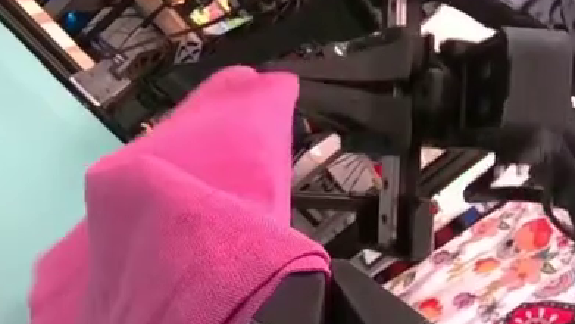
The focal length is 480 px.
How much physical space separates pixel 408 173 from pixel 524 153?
60mm

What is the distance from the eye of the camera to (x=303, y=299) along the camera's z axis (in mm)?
82

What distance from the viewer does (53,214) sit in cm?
43.3

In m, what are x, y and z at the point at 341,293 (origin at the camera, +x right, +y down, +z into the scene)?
(0.010, 0.024, 0.086)

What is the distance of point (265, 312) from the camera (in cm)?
7.6

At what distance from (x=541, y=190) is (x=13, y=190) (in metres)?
0.411

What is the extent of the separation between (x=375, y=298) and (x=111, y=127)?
627mm

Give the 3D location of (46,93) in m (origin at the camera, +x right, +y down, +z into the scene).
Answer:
(-0.295, -0.083, 0.582)

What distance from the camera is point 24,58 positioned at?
0.596 metres

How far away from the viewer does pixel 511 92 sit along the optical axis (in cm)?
23.3

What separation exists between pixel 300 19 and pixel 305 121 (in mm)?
286

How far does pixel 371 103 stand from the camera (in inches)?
10.45

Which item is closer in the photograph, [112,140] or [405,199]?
[405,199]

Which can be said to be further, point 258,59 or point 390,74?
point 258,59

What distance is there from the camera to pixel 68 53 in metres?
0.711

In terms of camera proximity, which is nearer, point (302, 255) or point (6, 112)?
point (302, 255)

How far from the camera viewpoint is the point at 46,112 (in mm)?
551

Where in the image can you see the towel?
(174, 255)
